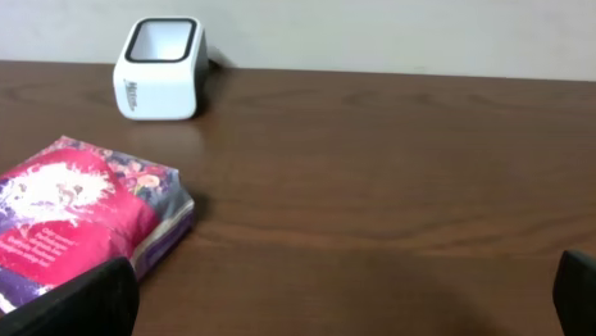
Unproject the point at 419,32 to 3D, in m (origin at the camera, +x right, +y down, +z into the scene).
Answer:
(0.168, -0.186, 0.549)

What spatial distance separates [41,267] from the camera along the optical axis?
0.248 m

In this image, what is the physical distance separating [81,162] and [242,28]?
0.341 m

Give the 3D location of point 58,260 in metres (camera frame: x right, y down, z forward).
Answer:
(-0.134, 0.052, 0.251)

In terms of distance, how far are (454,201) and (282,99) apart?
0.263 meters

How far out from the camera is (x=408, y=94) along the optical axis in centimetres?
53.7

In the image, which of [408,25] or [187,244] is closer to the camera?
[187,244]

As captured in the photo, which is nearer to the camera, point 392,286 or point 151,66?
point 392,286

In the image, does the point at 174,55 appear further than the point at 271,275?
Yes

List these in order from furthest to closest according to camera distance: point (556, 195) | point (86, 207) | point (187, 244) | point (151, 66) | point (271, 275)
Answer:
point (151, 66), point (556, 195), point (187, 244), point (271, 275), point (86, 207)

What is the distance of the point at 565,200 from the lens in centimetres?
35.5

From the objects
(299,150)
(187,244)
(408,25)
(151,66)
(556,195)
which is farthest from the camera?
(408,25)

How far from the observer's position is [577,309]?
0.273ft

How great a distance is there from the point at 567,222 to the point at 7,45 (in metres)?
0.752

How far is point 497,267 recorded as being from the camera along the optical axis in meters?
0.299

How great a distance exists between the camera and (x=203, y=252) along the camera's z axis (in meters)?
0.326

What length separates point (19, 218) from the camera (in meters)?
0.273

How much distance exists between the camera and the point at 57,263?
24.9 centimetres

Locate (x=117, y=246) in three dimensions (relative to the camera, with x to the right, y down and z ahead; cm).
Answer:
(-10.9, 4.7, 26.7)

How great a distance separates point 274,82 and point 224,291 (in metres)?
0.347

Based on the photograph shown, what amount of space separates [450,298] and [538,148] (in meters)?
0.239

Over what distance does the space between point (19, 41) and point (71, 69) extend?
8.7cm

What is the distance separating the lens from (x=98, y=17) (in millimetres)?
592
